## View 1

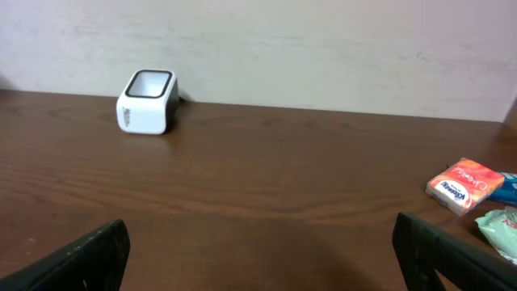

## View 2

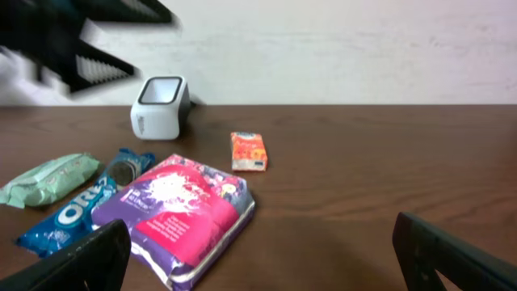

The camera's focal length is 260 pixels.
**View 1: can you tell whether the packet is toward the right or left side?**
right

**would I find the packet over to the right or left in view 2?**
left

